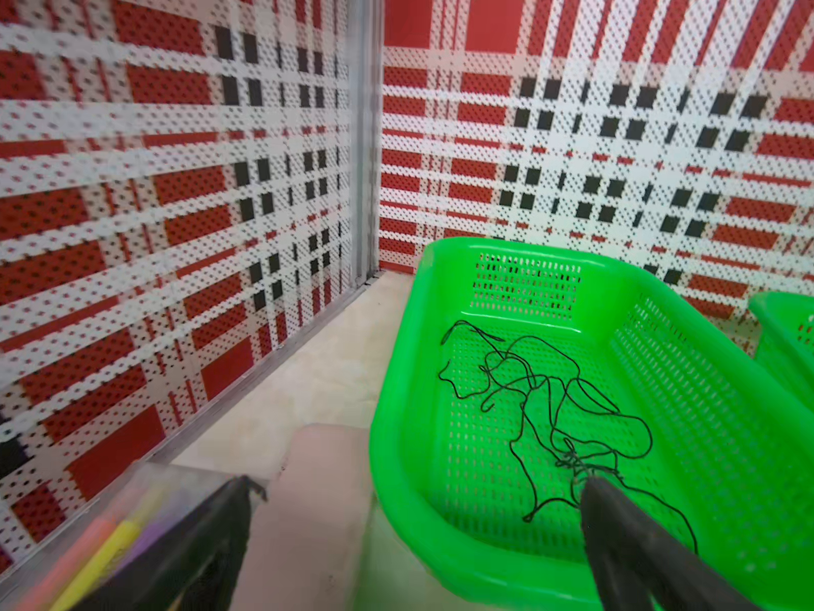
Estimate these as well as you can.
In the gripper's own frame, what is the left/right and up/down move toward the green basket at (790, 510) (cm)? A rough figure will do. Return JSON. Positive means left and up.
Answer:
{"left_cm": -22, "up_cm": -10}
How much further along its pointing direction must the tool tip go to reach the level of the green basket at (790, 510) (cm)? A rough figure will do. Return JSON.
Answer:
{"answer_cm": 6}
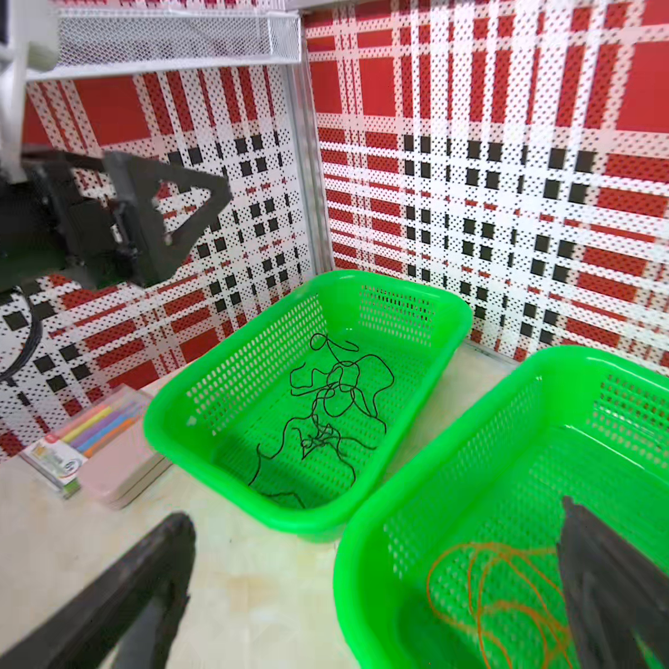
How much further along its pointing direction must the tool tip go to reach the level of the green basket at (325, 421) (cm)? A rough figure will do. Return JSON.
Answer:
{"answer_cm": 32}
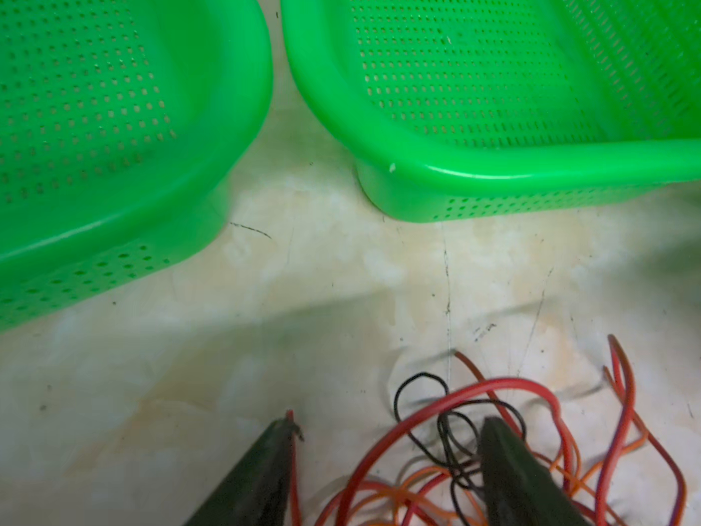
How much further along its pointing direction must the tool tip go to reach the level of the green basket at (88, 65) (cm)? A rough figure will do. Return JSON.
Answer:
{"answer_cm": 17}
